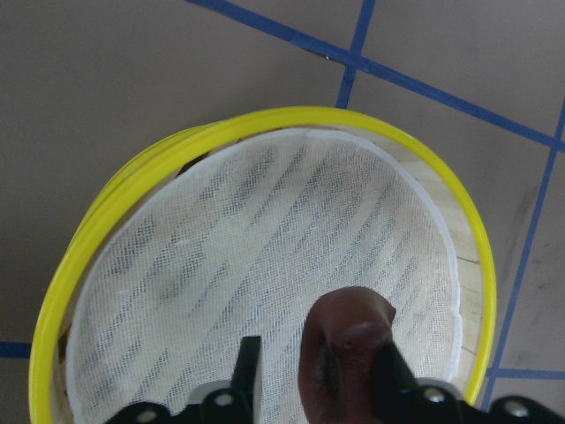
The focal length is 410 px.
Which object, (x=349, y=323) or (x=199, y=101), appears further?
(x=199, y=101)

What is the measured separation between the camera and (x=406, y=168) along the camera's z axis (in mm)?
221

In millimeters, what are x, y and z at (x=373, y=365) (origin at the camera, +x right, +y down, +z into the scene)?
(31, 54, 143)

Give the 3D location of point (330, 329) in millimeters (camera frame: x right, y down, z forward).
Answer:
(16, 43, 146)

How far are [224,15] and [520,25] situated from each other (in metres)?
0.271

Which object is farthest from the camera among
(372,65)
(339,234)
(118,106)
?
(372,65)

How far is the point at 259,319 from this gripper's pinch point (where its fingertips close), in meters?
0.062

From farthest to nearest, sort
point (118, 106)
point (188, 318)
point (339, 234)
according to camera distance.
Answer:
point (118, 106) → point (339, 234) → point (188, 318)

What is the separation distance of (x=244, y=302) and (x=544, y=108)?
1.160ft

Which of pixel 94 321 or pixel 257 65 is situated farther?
pixel 257 65

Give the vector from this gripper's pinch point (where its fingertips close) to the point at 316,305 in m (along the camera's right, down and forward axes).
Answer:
(0.000, -0.021, 0.001)

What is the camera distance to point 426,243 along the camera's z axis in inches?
9.31

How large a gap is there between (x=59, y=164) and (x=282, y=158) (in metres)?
0.141

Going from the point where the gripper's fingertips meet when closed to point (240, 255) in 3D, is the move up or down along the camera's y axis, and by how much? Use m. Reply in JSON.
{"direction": "up", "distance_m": 0.036}

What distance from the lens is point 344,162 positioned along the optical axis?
214 mm

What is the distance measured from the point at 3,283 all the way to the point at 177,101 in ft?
0.499

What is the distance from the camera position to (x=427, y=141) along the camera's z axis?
13.51 inches

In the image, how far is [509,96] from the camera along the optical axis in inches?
14.60

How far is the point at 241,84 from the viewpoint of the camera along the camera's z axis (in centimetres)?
27.8

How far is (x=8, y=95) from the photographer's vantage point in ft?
0.755

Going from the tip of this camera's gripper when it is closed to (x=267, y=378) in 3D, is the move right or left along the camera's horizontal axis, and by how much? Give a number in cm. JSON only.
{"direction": "left", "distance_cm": 2.2}

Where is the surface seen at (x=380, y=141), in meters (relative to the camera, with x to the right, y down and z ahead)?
(0.048, -0.035, 0.207)

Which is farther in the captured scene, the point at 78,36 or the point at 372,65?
the point at 372,65

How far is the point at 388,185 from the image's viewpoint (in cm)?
22.5

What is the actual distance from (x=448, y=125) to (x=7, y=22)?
32.1cm

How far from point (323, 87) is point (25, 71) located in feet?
0.623

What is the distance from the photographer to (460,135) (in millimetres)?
355
